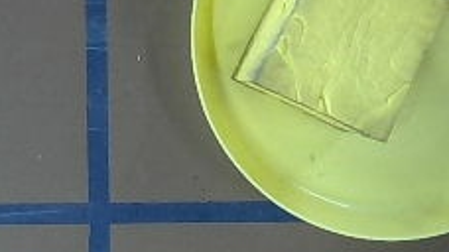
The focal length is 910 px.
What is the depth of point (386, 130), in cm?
37.0
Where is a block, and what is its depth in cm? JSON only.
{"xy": [341, 44], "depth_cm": 37.2}
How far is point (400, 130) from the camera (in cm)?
42.4
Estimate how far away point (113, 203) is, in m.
0.427
